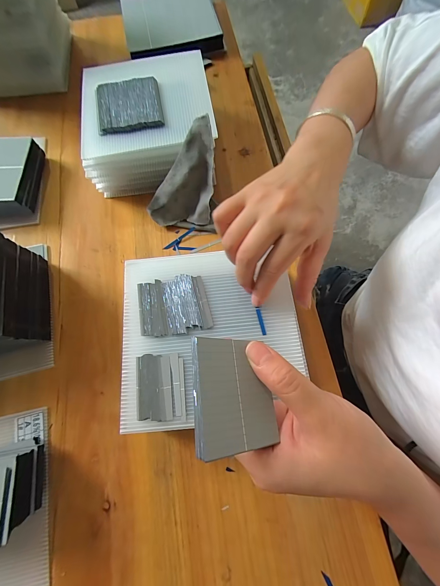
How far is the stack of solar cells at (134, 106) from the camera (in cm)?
32.1
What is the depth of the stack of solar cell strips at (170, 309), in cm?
24.9
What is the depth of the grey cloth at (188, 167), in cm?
31.3
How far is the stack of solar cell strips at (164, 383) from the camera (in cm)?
22.6
